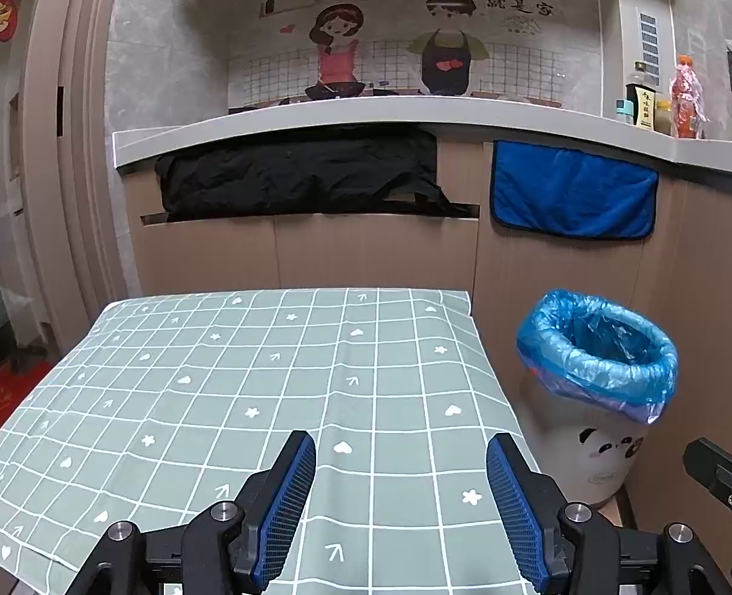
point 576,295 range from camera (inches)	22
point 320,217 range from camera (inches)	31
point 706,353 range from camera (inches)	17
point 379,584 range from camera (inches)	7
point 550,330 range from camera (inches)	18
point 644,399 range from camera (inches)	14
